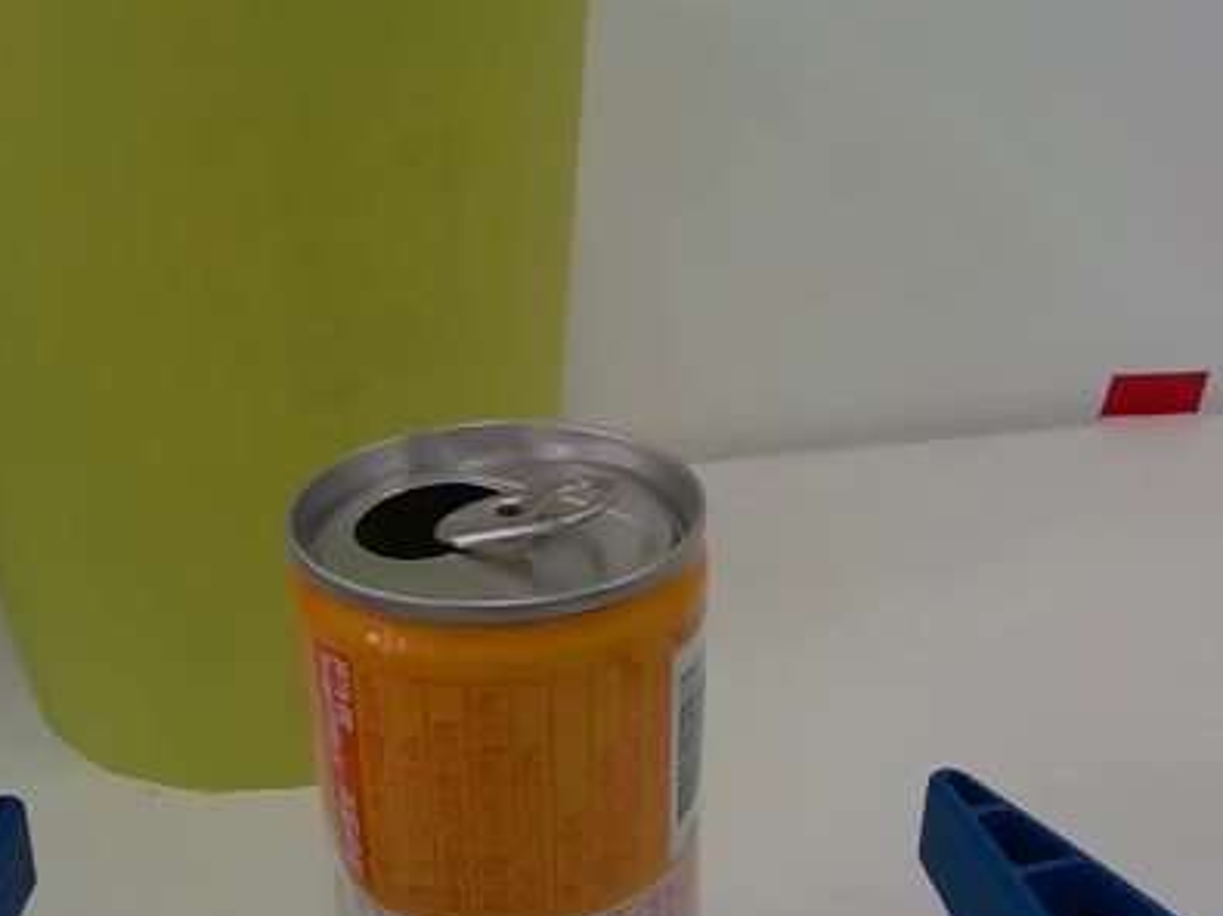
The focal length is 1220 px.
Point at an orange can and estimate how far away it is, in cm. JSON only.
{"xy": [512, 682], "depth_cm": 13.1}
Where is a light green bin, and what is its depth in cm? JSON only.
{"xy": [156, 150], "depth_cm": 23.3}
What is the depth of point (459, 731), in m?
0.13
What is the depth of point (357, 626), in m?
0.13
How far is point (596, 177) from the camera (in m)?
0.44
